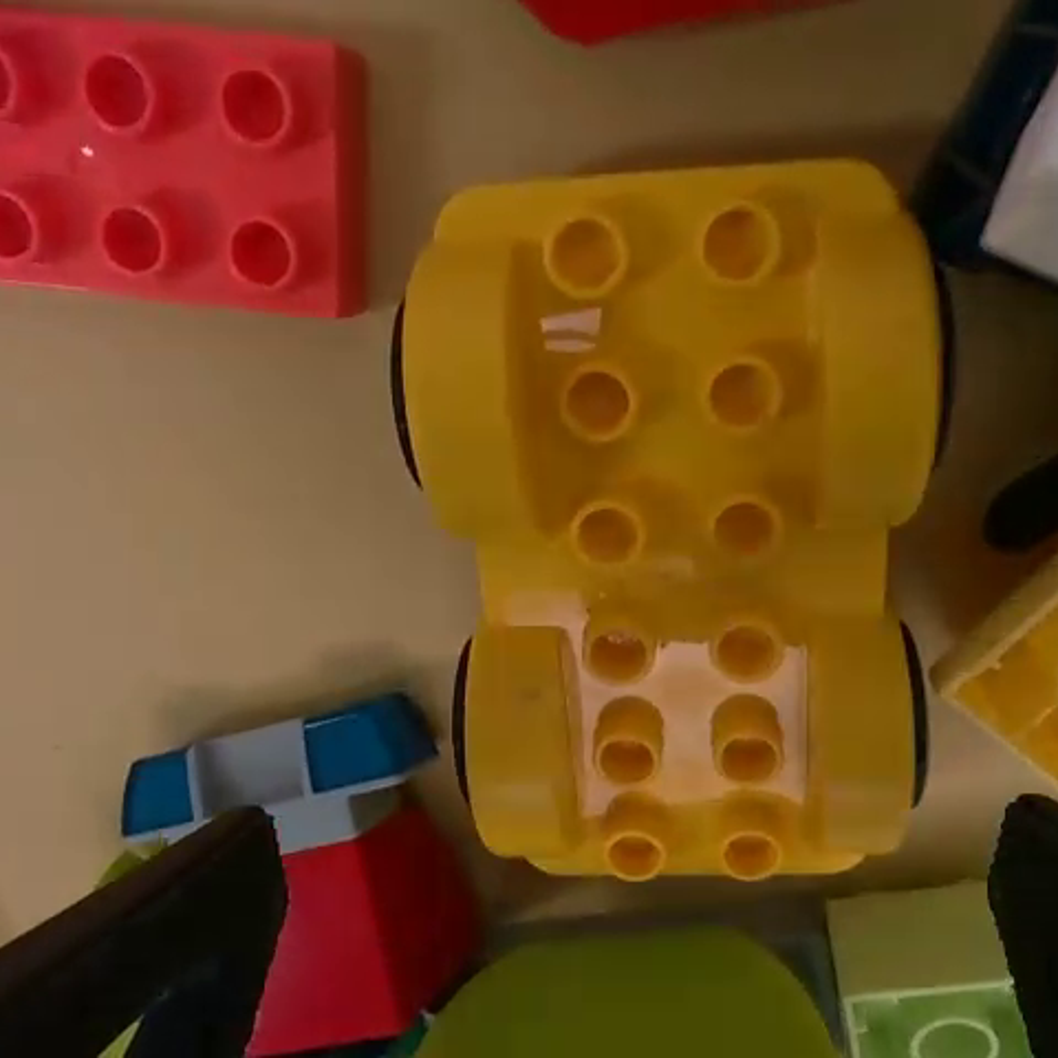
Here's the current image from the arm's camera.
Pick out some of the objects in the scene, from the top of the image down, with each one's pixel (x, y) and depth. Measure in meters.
1. yellow toy brick: [679, 426], 0.101 m
2. blue and gray toy piece: [322, 781], 0.130 m
3. red toy brick: [382, 924], 0.129 m
4. green rounded toy block: [922, 973], 0.132 m

